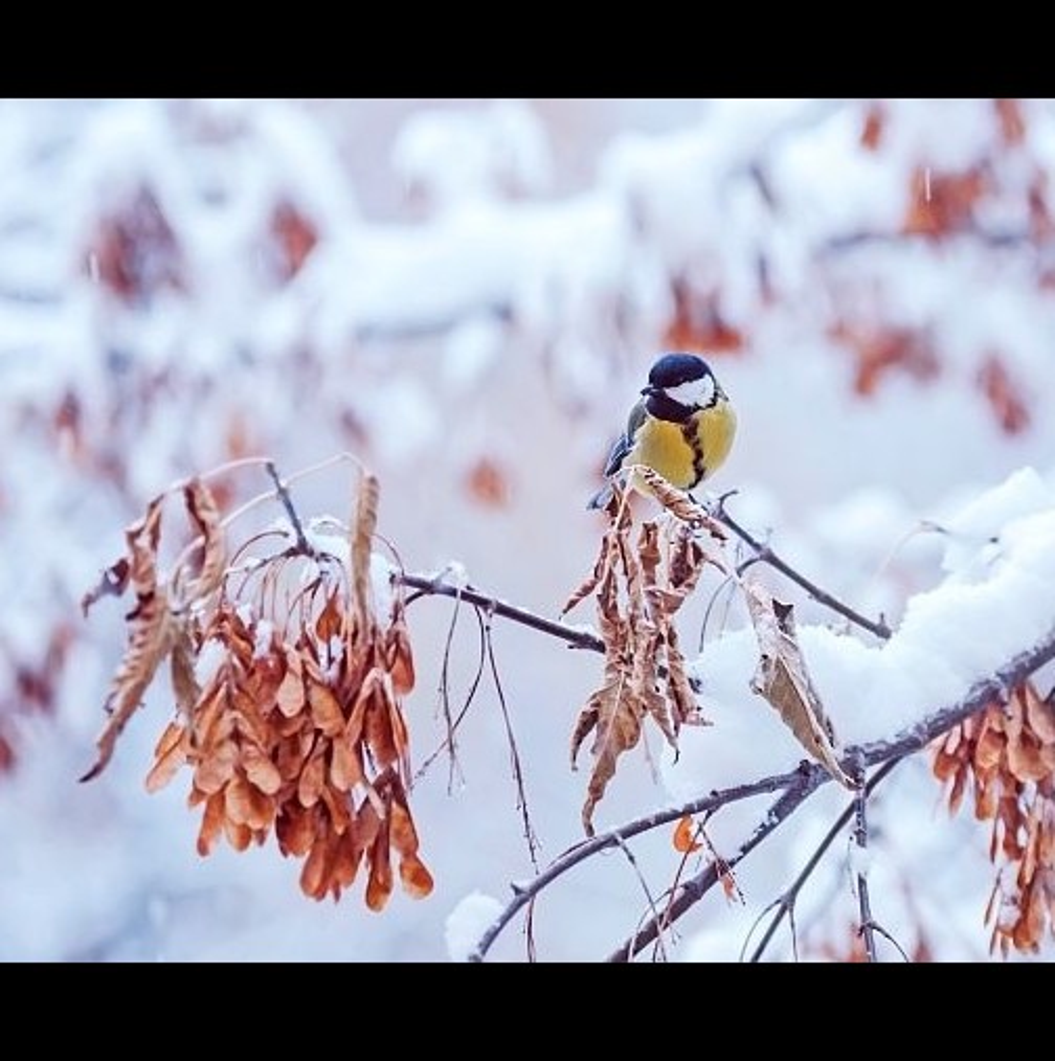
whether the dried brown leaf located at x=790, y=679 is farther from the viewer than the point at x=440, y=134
Nope
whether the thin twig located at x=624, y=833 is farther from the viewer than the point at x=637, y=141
Nope
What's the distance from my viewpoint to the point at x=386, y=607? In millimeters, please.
1040 millimeters
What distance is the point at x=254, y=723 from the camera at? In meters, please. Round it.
1.00 meters
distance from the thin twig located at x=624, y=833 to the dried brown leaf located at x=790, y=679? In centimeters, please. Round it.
13 centimeters
